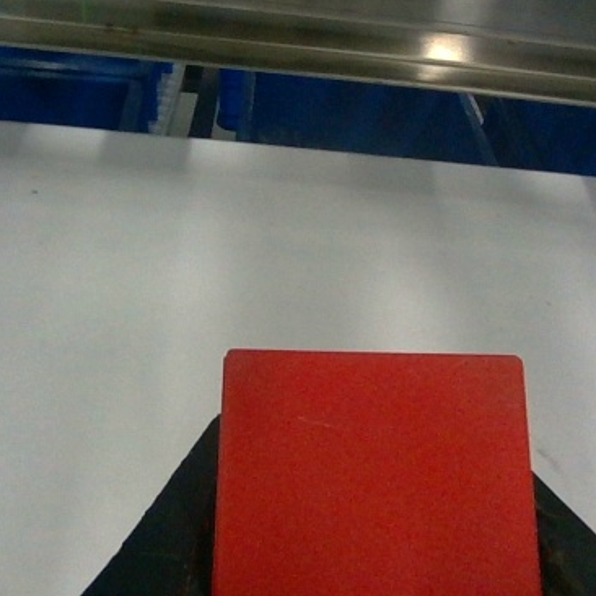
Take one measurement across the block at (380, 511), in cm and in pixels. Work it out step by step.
Real size ≈ 3.6 cm
Endpoints: (215, 511), (534, 511)
Size in the image = 534 − 215 = 319 px
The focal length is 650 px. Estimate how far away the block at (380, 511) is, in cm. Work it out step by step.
Depth = focal length × real size / size in the image = 650 × 3.6 / 319 = 7.3 cm
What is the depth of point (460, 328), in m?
0.365
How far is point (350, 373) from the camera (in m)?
0.076
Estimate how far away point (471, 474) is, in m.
0.073
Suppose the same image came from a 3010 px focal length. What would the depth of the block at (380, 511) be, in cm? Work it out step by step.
Depth = focal length × real size / size in the image = 3010 × 3.6 / 319 = 34.0 cm
